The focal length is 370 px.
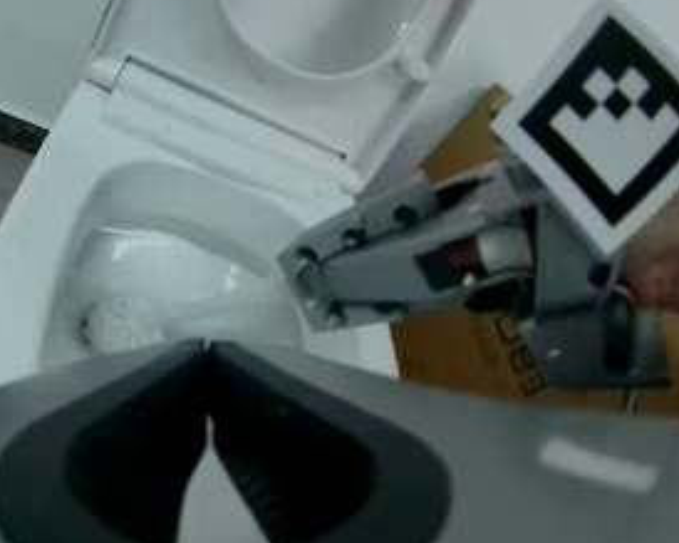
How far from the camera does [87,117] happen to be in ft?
0.90

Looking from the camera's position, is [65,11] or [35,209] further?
[65,11]

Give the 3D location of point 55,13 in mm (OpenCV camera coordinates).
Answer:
(-472, -437, 412)

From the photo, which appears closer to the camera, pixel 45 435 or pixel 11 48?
pixel 45 435

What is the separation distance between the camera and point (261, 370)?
9.3 centimetres

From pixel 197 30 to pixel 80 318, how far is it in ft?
1.11

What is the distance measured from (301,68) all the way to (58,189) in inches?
12.39

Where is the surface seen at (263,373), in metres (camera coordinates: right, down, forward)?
(-0.017, 0.025, 0.092)

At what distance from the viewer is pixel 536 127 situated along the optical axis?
130 mm

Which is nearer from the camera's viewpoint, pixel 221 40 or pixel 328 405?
pixel 328 405

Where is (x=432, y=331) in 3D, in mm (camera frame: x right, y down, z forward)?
(178, 115, 780)

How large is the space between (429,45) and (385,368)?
0.35m

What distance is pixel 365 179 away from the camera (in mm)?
494

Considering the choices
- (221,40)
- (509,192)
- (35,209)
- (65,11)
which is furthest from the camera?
(65,11)

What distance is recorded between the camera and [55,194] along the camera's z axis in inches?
8.59

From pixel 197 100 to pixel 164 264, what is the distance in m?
0.21

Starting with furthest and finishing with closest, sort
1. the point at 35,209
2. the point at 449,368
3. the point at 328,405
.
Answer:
the point at 449,368
the point at 35,209
the point at 328,405

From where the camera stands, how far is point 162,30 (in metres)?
0.29

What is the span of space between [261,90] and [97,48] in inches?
7.40

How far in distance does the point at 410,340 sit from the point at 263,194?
1.702ft

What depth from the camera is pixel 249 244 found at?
444 millimetres

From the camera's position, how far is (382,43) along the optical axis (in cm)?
38.7

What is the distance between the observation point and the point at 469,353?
706mm
